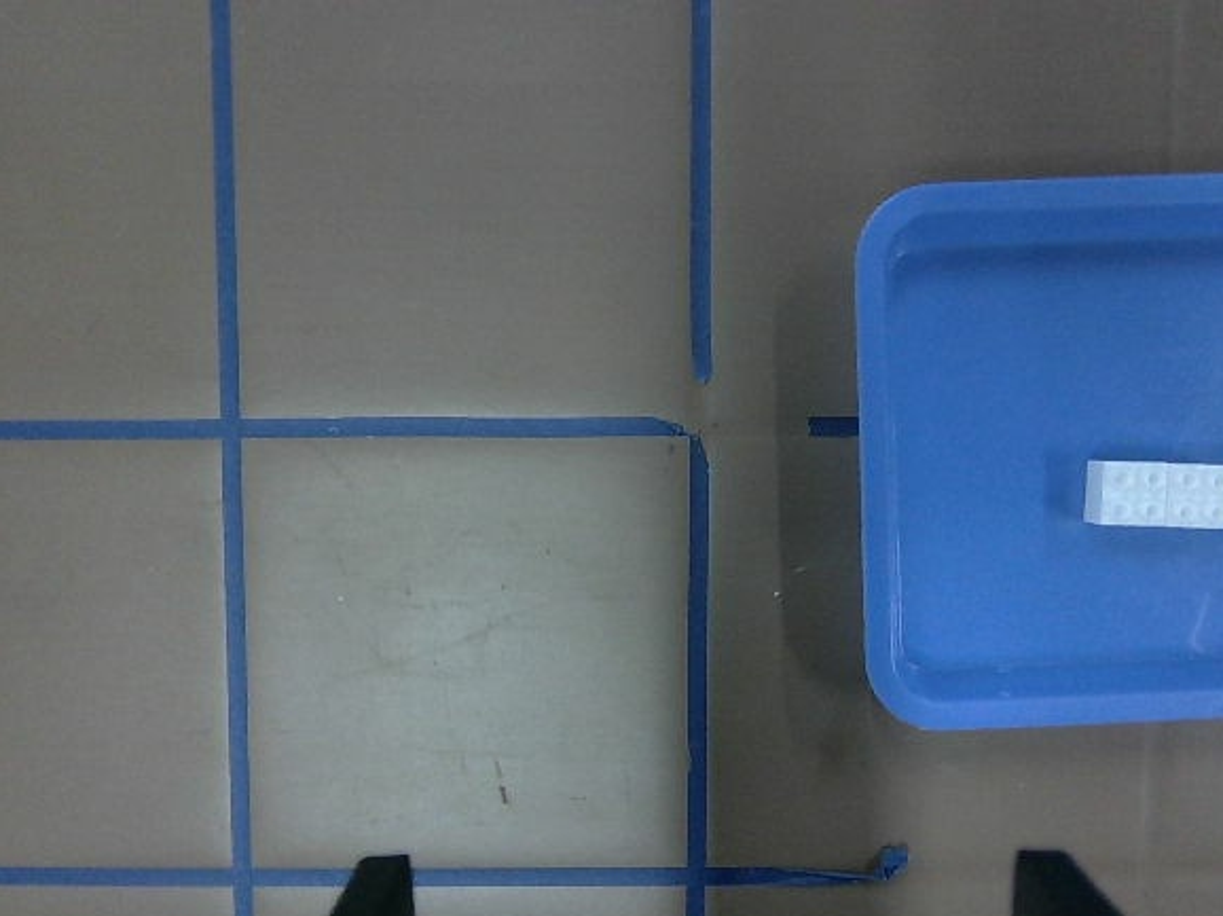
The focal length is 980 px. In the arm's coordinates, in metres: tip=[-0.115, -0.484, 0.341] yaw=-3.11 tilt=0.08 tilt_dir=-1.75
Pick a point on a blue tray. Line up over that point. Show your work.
Blue tray: at (1052, 326)
Going straight down, the gripper lands at: (661, 596)
Offset right in the image ≈ 0.203 m
Offset up in the image ≈ 0.134 m
Image right, in the arm's axes = (cos(yaw), sin(yaw)) = (cos(-3.11), sin(-3.11)) = (-1.000, -0.032)
Image up, in the arm's axes = (-sin(yaw), cos(yaw)) = (0.032, -1.000)
Move = offset right · image right + offset up · image up = 0.203 · (-1.000, -0.032) + 0.134 · (0.032, -1.000) = (-0.199, -0.140) m
New position = tip + move = (-0.115, -0.484) + (-0.199, -0.140) = (-0.314, -0.624) m
Distance to move = √((-0.199)² + (-0.140)²) = 0.243 m
Lined up already (within 0.02 m)? 0.243 ≥ 0.02, so no
